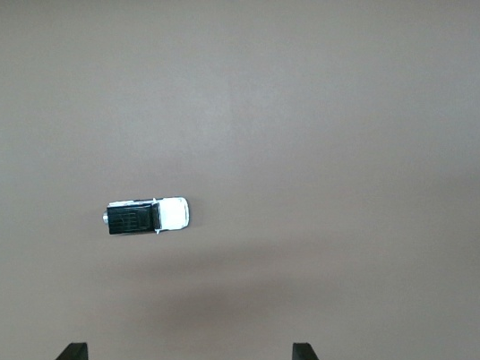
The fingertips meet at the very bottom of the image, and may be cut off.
(1) How far forward is the toy at (148, 216), measured from the fingertips along where the gripper points in cm?
Solution: 37.7
(2) Is the toy at (148, 216) right of the gripper or left of it?
Solution: left
(3) What's the vertical misalignment between the gripper heading and the toy at (148, 216), seen in the wrist cam in cm?
Solution: up: 3.3
